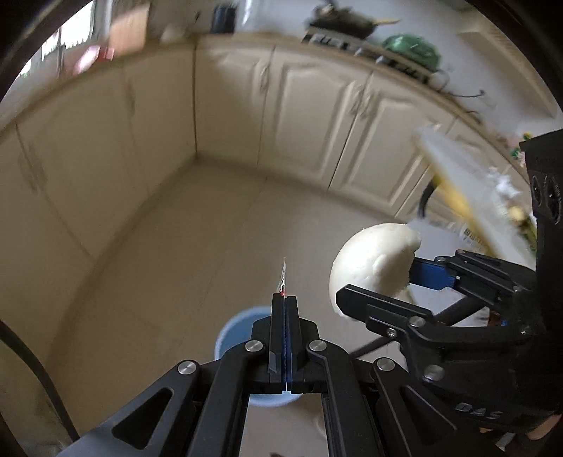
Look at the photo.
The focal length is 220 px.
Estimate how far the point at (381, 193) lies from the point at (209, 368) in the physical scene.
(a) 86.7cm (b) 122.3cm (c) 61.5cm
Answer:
b
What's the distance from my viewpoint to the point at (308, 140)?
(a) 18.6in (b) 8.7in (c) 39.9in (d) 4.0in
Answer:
c
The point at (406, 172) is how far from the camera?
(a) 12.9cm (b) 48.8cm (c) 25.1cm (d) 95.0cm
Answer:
d
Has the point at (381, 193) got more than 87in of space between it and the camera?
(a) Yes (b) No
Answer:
b
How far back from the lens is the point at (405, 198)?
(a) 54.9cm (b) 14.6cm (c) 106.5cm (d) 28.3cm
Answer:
c
